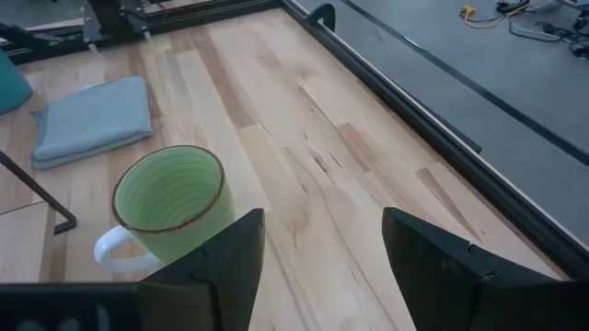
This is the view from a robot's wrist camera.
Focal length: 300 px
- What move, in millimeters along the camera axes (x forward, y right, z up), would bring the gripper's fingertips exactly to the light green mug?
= [182, -130, -19]
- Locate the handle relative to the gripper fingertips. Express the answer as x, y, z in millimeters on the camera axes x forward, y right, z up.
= [188, -162, -78]
